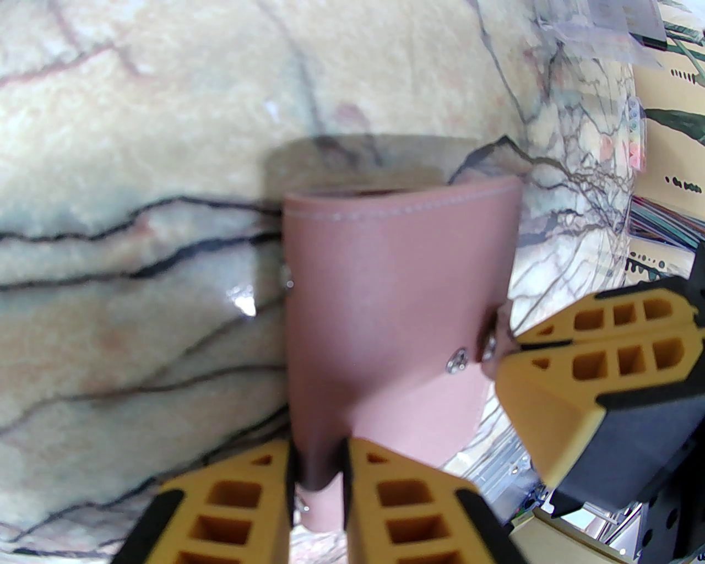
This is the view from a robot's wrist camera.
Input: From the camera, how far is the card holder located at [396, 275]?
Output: In camera coordinates, the card holder located at [396, 275] has a depth of 7.2 cm.
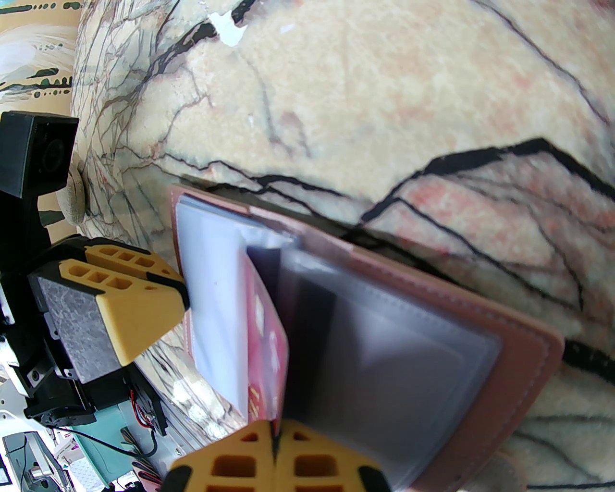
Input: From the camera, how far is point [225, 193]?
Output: In camera coordinates, point [225, 193] has a depth of 12.5 cm.
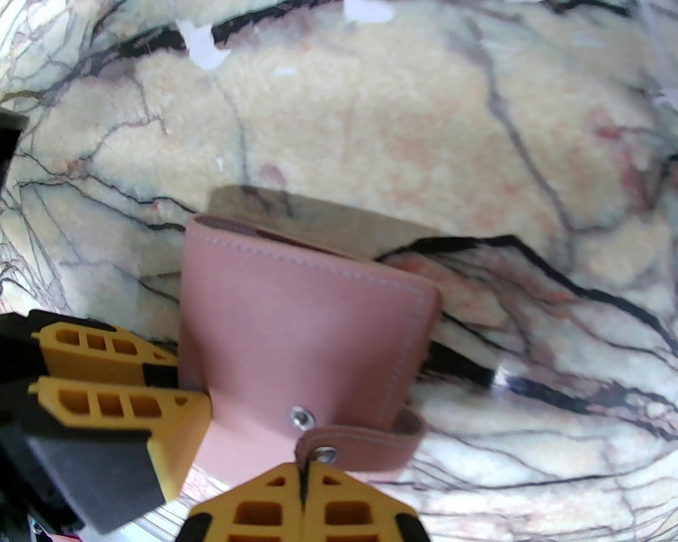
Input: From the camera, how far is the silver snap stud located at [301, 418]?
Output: In camera coordinates, the silver snap stud located at [301, 418] has a depth of 10.0 cm.
